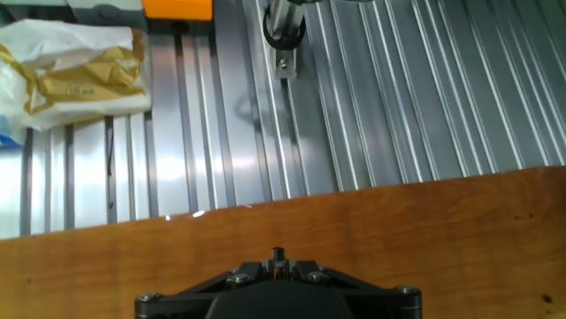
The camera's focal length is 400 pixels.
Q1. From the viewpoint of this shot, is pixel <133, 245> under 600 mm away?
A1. Yes

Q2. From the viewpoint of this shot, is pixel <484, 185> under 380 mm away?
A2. No

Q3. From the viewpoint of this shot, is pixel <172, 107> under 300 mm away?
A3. No

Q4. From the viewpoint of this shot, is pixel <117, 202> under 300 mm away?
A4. No

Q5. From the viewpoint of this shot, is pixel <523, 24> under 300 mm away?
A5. No

